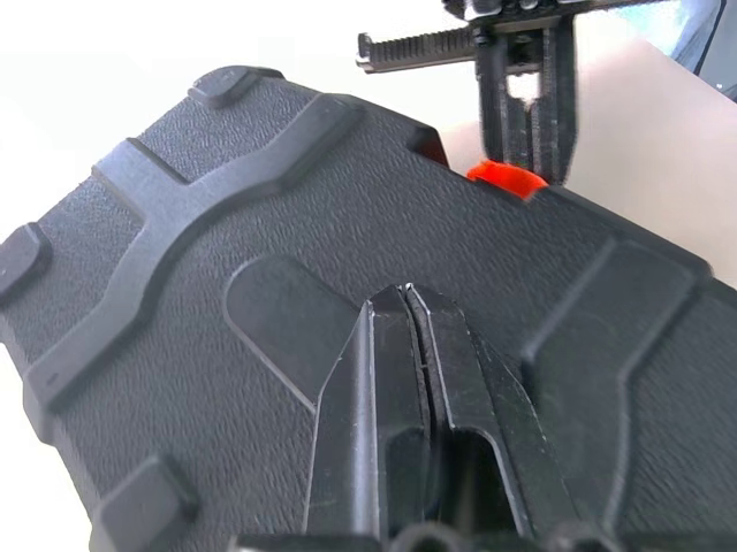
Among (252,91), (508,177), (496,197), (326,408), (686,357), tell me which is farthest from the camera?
(252,91)

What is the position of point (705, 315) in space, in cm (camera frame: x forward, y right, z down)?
(9.3, 7.0, 0.8)

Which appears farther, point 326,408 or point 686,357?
point 686,357

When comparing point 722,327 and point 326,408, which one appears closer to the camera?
point 326,408

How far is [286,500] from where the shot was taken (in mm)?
94

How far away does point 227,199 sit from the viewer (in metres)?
0.135

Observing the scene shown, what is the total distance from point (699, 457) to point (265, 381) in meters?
0.089

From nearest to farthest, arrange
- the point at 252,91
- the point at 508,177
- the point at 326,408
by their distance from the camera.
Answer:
the point at 326,408 → the point at 508,177 → the point at 252,91

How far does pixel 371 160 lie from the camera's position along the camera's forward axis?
13.1 cm

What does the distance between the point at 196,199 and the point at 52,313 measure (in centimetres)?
5.7

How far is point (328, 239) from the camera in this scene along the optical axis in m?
0.122

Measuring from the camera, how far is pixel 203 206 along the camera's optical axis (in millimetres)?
136

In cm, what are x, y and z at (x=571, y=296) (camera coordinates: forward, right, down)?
(10.0, 4.5, 0.4)

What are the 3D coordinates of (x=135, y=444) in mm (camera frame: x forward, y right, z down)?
(110, -57, 41)

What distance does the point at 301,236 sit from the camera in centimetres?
12.4

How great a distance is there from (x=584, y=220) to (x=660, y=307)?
2.6cm

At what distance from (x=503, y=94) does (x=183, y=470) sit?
141mm

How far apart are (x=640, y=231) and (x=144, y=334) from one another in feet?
0.419

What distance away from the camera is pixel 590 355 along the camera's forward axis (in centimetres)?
9.4

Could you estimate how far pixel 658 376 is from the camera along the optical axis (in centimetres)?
9.0

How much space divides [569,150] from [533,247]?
0.188ft

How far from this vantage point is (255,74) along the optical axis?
6.49 inches

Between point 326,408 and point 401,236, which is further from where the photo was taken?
point 401,236
